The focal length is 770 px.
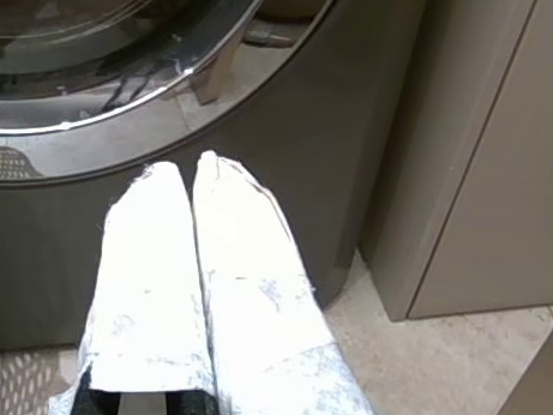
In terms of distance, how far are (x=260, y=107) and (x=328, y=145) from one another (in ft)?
0.284

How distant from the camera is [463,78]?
0.691m

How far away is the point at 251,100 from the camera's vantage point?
0.637 metres

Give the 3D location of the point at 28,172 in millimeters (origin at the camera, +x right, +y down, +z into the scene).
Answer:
(-208, -30, 629)

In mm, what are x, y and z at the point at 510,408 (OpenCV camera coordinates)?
(137, 121, 499)

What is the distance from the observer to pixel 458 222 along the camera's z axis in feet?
2.620

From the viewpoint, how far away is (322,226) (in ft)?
2.613

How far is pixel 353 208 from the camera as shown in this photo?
80.0 centimetres

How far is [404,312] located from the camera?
2.970ft

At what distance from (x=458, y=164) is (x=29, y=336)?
1.538 ft

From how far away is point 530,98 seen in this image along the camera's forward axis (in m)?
0.692

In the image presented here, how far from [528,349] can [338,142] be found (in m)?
0.368

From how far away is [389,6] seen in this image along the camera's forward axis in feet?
2.039

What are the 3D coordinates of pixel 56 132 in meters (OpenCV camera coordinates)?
(-0.175, -0.060, 0.603)

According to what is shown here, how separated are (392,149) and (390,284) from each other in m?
0.172

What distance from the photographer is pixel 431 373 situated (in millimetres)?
885
